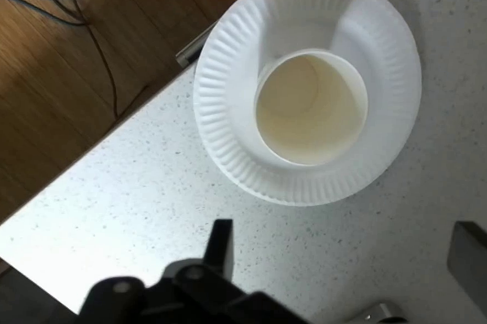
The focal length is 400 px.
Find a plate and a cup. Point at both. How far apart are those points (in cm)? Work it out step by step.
Plate: pixel (277, 23), depth ≈ 37.3 cm
Cup: pixel (312, 91), depth ≈ 40.0 cm
Gap across the image ≈ 6.6 cm
Depth gap = 40.0 - 37.3 = 2.7 cm
Straight-line distance = √(gap across the image² + depth gap²) = √(6.6² + 2.7²) = 7.1 cm
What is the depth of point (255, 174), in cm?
43.1
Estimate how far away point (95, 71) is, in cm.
118.8
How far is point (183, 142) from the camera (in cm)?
41.2
